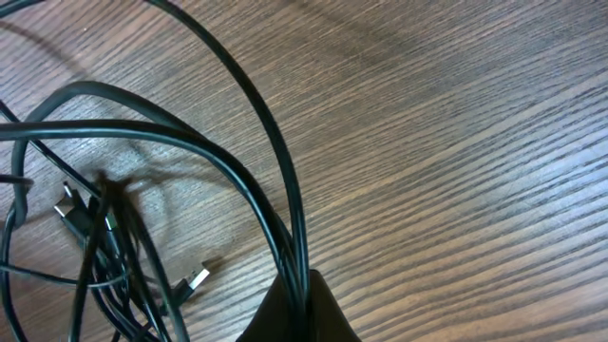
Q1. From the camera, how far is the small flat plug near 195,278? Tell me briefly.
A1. Close to 184 millimetres.

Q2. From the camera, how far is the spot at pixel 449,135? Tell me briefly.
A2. Close to 150 millimetres.

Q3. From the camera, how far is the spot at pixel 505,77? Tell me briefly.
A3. Close to 141 millimetres.

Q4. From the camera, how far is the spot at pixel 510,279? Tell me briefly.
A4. Close to 168 millimetres.

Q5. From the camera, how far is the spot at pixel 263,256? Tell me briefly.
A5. Close to 177 millimetres.

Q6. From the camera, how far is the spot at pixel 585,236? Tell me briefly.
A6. Close to 158 millimetres.

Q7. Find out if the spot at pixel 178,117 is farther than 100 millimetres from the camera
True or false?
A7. True

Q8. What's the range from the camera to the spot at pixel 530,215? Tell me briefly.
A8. About 158 millimetres.

